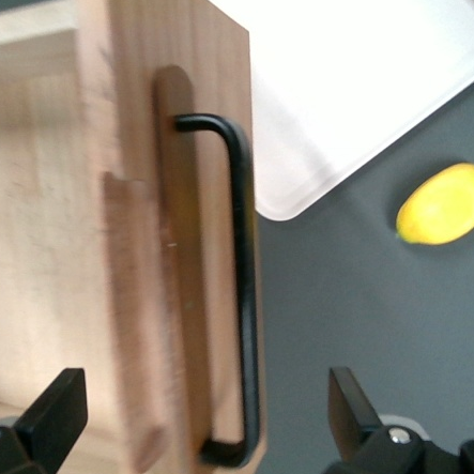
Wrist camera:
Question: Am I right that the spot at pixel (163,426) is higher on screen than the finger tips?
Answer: No

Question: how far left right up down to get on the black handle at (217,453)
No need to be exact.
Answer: 0 cm to the right, 6 cm down

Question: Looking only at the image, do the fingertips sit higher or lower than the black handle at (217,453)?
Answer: Higher

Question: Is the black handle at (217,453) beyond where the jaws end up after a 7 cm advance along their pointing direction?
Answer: No

